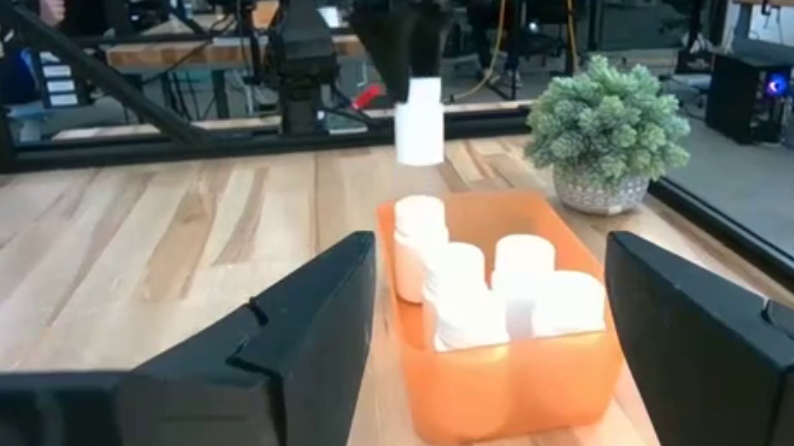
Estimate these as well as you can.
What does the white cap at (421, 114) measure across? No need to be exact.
4cm
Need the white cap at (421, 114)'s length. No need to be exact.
7cm
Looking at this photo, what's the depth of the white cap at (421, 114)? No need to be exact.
47cm
